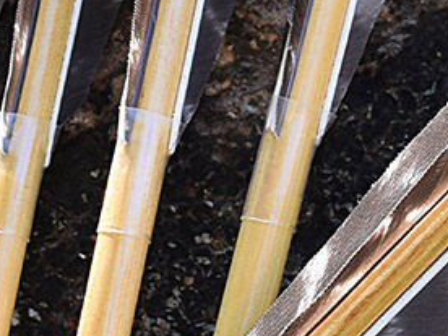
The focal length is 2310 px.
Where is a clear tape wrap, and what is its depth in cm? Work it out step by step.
Location: (142, 180)
Edge pixels: (122, 236), (150, 112)
Apparent size = sqrt((150 - 122)**2 + (236 - 112)**2) = 127 px
Actual size ~ 2.3 cm
Distance = focal length * actual size / apparent size = 2310 * 2.3 / 127 = 41.8 cm
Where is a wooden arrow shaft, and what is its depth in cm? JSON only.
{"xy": [166, 46], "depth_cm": 42.6}
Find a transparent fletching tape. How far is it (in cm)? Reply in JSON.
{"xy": [12, 176], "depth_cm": 43.2}
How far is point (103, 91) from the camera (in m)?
0.46
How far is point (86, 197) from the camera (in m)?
0.45
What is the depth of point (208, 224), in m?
0.45
